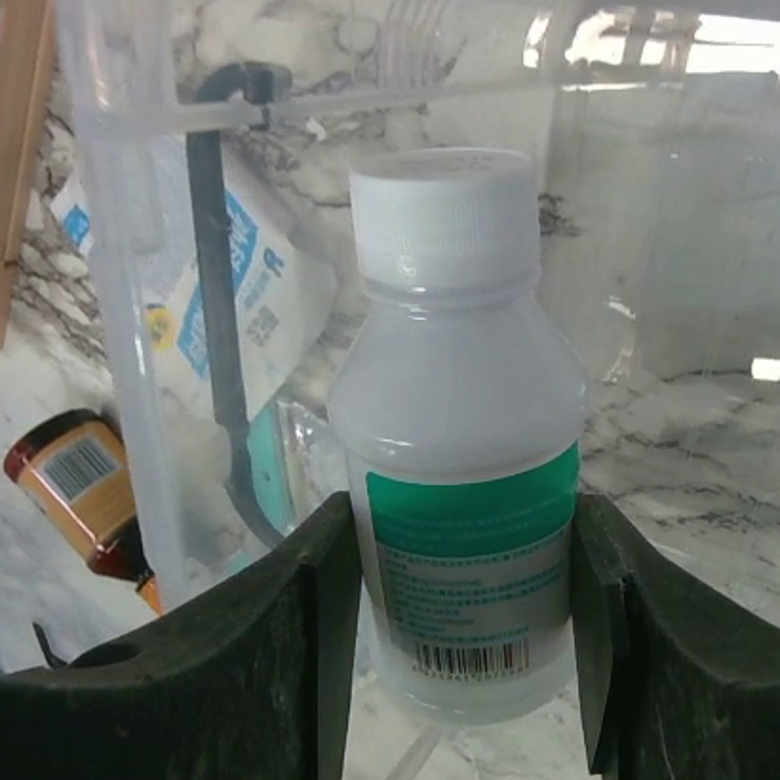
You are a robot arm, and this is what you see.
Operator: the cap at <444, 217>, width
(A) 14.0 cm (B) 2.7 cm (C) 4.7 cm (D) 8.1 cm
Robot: (B) 2.7 cm
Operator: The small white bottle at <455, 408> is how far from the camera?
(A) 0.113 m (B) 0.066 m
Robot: (A) 0.113 m
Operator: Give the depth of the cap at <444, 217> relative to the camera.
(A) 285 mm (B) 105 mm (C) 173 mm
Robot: (B) 105 mm
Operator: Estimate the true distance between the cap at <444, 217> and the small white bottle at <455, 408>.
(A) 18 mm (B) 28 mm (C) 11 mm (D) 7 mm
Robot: (B) 28 mm
